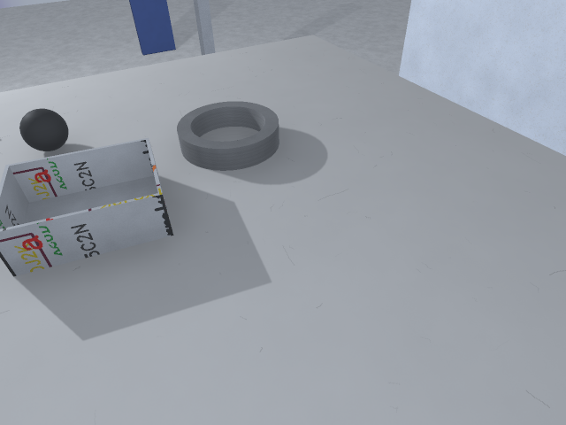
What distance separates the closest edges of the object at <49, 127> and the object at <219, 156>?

115 mm.

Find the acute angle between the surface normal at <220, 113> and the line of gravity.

90°.

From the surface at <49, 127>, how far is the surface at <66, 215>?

169 mm.

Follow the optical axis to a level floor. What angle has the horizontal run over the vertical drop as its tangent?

50°.

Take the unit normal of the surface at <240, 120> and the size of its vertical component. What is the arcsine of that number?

0°.

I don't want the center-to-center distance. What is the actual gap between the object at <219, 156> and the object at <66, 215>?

34 mm.

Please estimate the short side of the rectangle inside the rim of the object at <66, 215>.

84 mm.

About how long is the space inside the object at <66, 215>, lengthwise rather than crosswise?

107 mm.

